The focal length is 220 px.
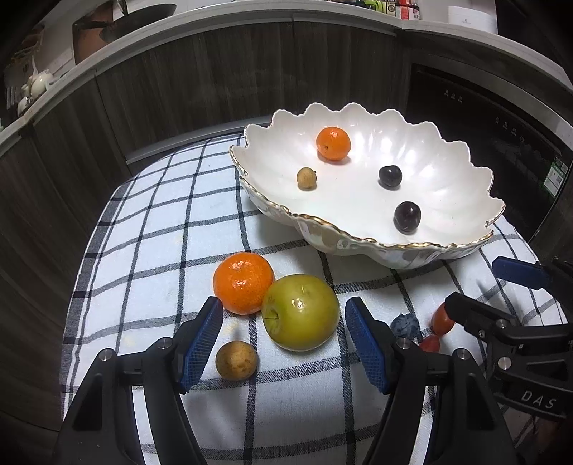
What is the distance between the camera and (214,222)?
0.222m

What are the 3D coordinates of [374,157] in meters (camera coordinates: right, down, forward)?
(0.132, -0.125, 0.283)

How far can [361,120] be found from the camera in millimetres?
284

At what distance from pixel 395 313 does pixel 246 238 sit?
146 mm

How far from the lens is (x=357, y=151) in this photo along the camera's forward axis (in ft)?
0.950

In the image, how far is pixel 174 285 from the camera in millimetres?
173

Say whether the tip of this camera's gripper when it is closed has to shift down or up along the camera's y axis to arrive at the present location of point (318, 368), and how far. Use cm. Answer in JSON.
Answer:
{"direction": "down", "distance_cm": 4.7}

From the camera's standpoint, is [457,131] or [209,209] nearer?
[209,209]

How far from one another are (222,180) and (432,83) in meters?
0.691

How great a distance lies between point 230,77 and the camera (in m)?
0.476

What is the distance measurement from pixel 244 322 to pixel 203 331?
0.231 ft

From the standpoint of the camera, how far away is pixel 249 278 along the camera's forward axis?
14.1cm

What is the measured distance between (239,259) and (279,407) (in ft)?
0.342

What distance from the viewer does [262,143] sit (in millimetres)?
240

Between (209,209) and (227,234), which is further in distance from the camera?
(209,209)

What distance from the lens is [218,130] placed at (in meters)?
0.592

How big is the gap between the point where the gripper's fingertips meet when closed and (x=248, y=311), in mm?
29

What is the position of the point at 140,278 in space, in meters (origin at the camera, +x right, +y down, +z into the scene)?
(-0.138, 0.034, 0.178)

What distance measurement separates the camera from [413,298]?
0.152m

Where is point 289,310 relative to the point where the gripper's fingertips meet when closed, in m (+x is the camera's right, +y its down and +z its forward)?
(0.003, 0.001, -0.016)

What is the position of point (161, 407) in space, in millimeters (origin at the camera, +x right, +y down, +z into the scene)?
(-36, 48, 43)

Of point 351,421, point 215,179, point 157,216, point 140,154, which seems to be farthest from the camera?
point 140,154

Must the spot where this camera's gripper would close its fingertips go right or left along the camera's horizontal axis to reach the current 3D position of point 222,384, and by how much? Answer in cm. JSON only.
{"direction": "left", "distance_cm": 4.1}

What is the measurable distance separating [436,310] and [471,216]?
10.7 centimetres

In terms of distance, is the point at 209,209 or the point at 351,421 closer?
the point at 351,421

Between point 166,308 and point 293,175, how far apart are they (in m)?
0.199

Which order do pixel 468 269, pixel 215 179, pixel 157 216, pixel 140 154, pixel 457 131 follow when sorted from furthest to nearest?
1. pixel 140 154
2. pixel 457 131
3. pixel 215 179
4. pixel 157 216
5. pixel 468 269
